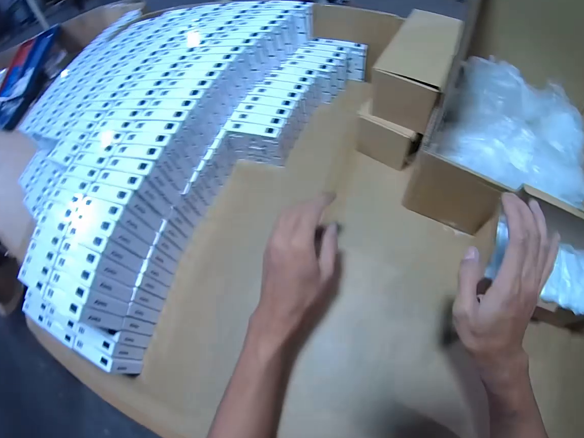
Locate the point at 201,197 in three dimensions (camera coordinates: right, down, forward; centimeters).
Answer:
(-14.8, -3.7, 49.9)

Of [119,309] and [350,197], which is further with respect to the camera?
[350,197]

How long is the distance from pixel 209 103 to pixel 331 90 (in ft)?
0.842

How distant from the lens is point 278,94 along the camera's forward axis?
510mm

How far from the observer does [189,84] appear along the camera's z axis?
42.6 centimetres

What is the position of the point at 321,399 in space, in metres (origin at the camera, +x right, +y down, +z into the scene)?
(0.036, 0.244, 0.374)

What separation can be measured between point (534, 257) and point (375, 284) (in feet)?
0.832

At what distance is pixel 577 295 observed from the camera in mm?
290

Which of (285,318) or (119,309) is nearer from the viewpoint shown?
(285,318)

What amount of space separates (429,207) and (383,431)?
13.28 inches

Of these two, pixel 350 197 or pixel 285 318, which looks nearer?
pixel 285 318

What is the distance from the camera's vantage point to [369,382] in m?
0.375

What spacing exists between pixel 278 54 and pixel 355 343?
0.504m

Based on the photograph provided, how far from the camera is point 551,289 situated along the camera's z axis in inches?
12.15

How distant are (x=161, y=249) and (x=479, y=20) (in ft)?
2.082

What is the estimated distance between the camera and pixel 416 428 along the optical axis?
1.080 feet

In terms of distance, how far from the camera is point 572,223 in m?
0.279

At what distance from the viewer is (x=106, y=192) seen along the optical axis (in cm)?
36.3

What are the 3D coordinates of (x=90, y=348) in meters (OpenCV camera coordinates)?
(-0.306, 0.182, 0.365)

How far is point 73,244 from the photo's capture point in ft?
1.116

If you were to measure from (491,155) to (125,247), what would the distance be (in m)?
0.501
